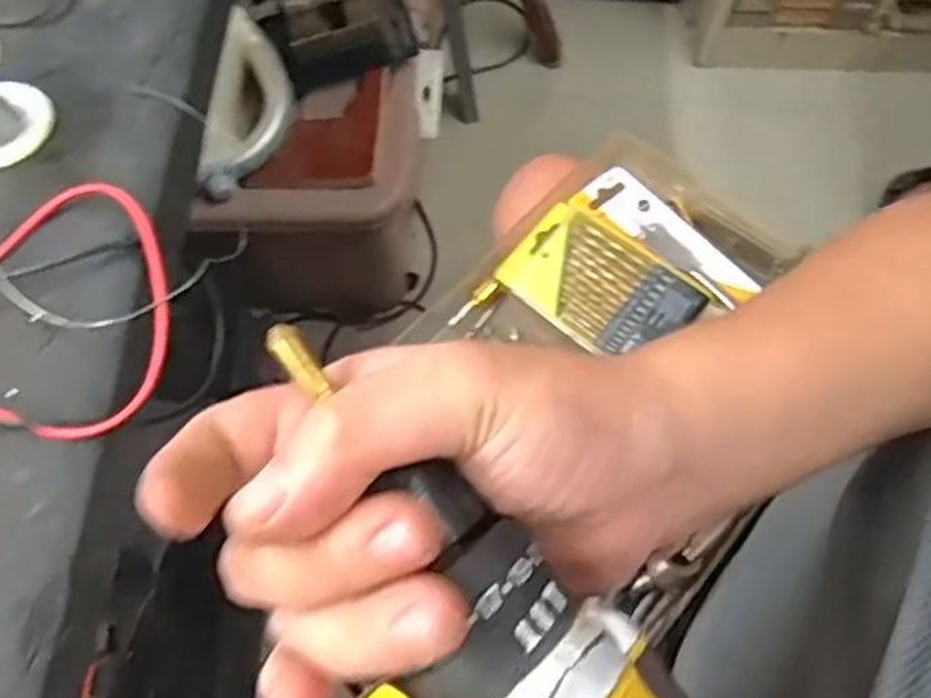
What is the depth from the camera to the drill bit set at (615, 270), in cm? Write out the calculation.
Edges: (539, 223), (686, 326)
Actual span parallel to the image plane ≈ 11.9 cm
Apparent span = √((686 - 539)² + (326 - 223)²) = 179 px
Focal length ≈ 790 px
Distance from the camera = focal length × actual span / apparent span = 790 × 11.9 / 179 = 52.5 cm
